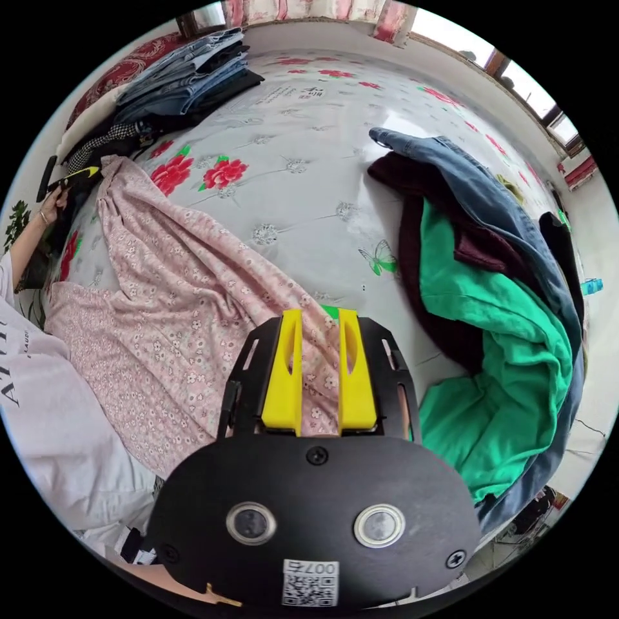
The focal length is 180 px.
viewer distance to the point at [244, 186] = 25cm
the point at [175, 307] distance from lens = 23cm
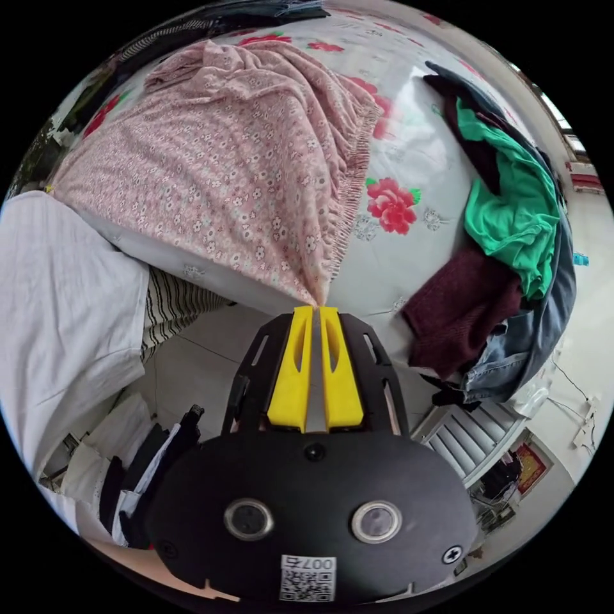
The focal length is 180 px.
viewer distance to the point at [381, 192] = 18cm
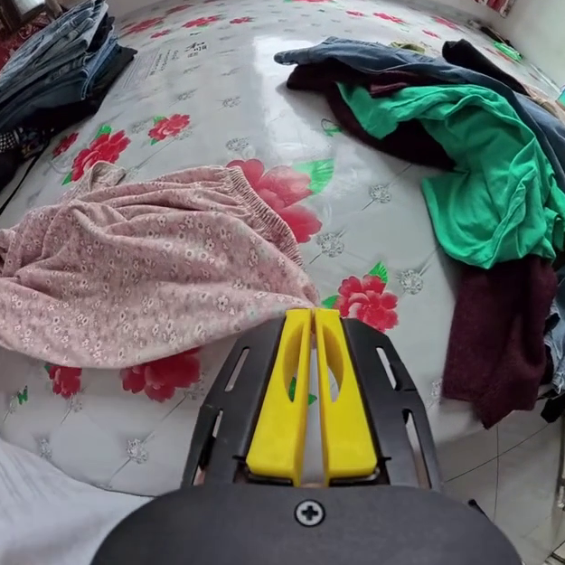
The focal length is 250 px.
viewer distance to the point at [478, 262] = 28cm
